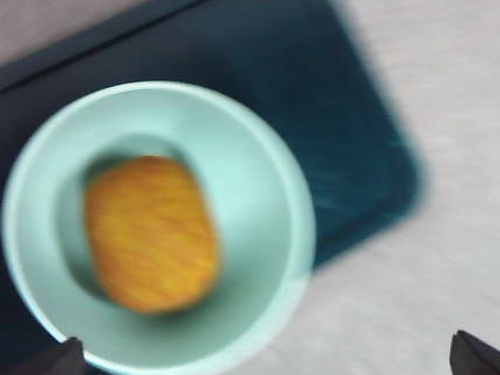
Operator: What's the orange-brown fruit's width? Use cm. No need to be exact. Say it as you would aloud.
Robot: Five centimetres
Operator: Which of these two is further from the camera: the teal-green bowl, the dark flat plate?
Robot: The dark flat plate
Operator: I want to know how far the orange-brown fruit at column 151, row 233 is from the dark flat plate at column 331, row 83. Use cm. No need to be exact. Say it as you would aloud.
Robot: Thirteen centimetres
